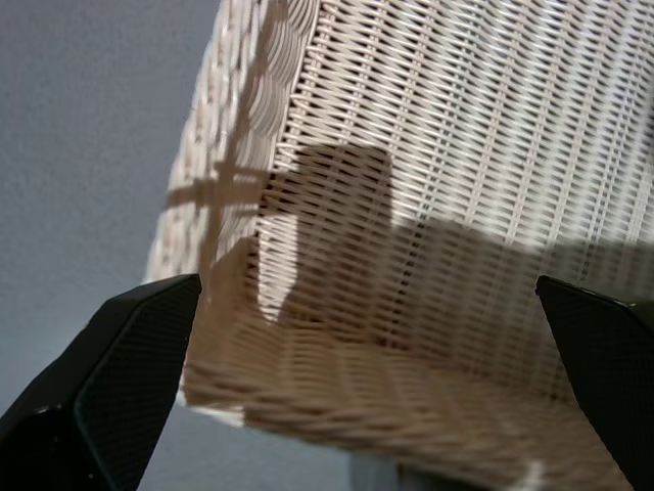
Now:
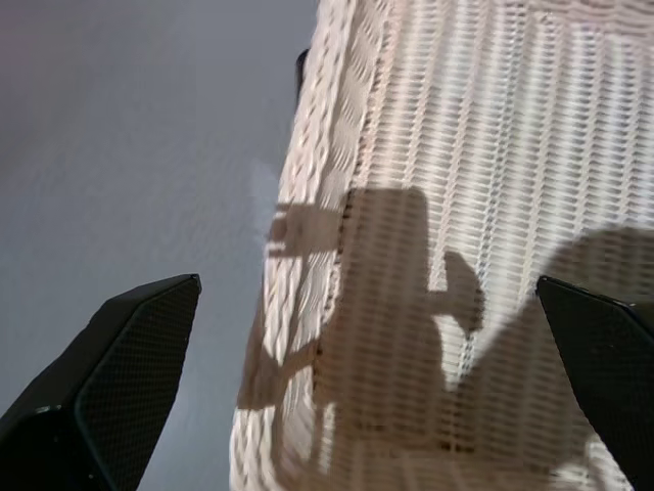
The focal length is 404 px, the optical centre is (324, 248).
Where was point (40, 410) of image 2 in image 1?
on the gripper
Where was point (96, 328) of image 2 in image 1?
on the gripper
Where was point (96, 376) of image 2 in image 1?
on the gripper
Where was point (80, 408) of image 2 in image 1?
on the gripper
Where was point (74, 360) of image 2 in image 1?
on the gripper
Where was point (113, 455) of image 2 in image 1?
on the gripper
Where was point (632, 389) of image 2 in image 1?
on the gripper
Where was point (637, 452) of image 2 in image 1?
on the gripper
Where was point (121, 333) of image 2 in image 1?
on the gripper
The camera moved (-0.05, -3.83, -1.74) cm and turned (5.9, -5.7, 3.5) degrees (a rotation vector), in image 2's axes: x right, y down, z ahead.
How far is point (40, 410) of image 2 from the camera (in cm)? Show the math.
Match in image 1: it moves with the camera, so can't triangulate
Depth by eye ≈ 5.6 cm
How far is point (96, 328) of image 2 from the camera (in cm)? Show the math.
Match in image 1: it moves with the camera, so can't triangulate
Depth by eye ≈ 7.4 cm
